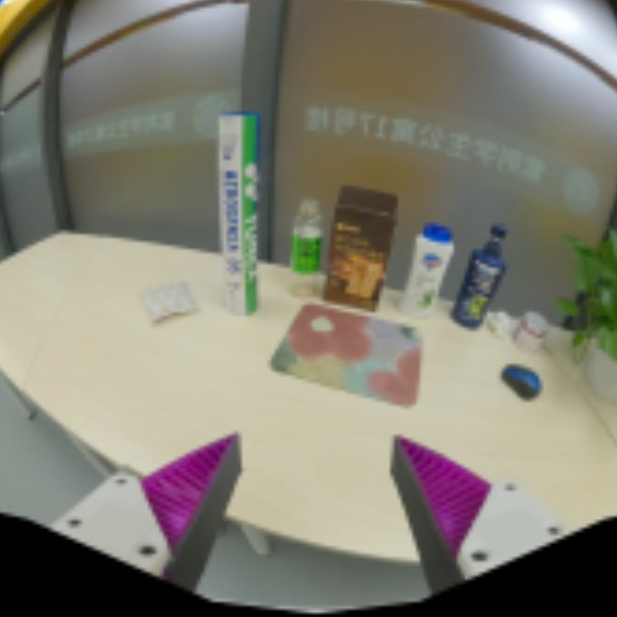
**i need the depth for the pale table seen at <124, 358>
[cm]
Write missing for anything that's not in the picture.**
52.8 centimeters

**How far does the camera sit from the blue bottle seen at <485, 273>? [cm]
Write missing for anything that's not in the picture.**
58.2 centimeters

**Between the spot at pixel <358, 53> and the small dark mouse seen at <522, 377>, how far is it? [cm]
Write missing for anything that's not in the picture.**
76.4 centimeters

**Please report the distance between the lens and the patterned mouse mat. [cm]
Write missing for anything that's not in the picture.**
58.5 centimeters

